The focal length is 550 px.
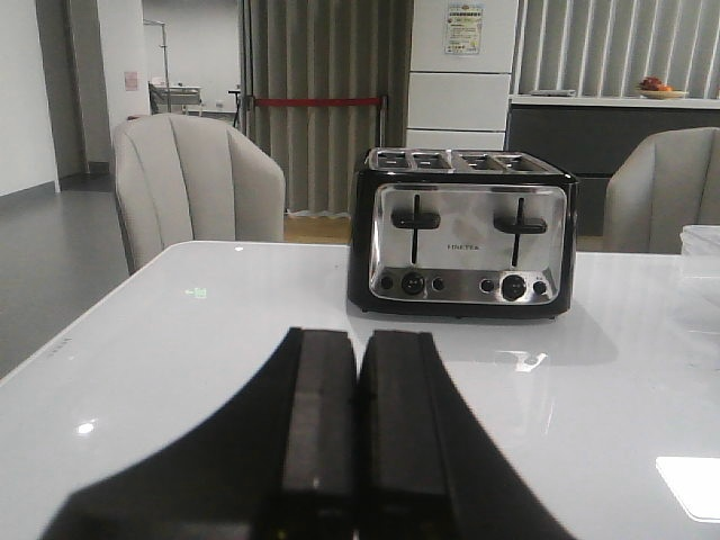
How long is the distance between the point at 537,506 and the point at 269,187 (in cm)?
157.9

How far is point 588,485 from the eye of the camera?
1.283ft

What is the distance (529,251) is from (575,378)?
154 mm

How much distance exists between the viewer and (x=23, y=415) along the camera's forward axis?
0.46 metres

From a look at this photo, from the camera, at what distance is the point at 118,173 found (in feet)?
4.53

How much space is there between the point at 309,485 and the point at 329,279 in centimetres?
70.7

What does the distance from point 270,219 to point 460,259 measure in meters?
1.07

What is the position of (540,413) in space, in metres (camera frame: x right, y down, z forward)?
(0.153, 0.144, 0.473)

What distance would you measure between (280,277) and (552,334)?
1.215 feet

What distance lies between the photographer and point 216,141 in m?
1.59

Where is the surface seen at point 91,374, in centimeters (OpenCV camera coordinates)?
(-25.2, 12.1, 52.1)

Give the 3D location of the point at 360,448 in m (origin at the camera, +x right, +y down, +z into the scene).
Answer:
(0.000, 0.029, 0.080)

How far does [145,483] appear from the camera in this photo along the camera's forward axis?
6.4cm

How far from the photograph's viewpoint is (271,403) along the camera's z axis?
0.287ft

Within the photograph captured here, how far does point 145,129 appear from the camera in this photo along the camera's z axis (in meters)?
1.48

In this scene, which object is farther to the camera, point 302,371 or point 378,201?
point 378,201

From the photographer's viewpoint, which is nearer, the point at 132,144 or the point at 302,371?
the point at 302,371

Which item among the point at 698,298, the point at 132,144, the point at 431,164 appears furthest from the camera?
the point at 132,144

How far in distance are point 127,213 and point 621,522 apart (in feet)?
4.20

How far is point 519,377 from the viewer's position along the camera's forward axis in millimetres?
532

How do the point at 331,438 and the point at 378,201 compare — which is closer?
the point at 331,438

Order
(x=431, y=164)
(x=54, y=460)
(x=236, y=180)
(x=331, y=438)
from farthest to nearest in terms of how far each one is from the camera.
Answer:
(x=236, y=180) → (x=431, y=164) → (x=54, y=460) → (x=331, y=438)

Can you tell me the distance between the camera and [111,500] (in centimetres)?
6.0
